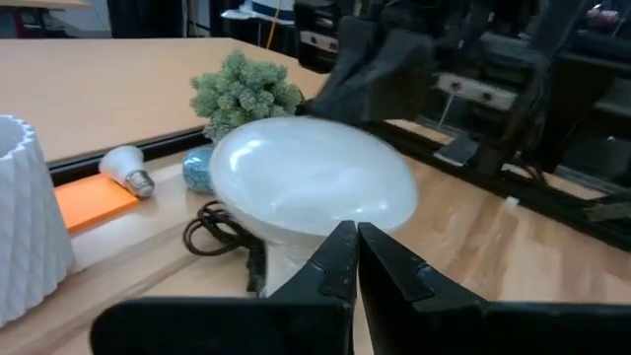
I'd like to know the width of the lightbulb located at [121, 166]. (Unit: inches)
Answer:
2.5 inches
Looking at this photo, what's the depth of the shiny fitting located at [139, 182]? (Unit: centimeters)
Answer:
35.9 centimeters
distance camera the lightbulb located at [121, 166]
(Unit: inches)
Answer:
14.2 inches
